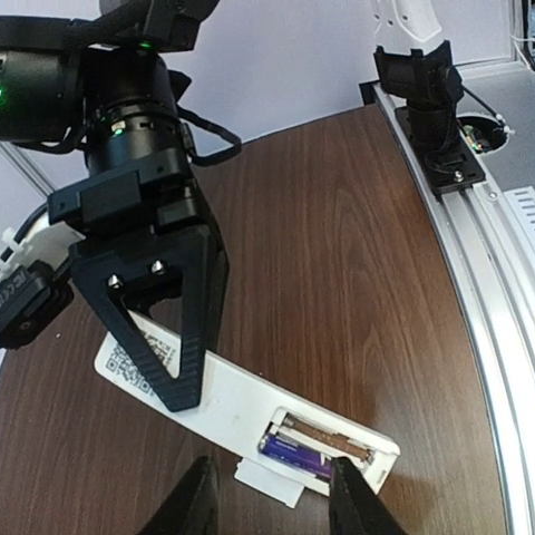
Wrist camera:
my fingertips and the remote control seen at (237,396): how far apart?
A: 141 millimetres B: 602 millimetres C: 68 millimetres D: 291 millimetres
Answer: C
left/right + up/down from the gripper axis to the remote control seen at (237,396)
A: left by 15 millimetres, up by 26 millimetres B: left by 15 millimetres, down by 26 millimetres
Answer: B
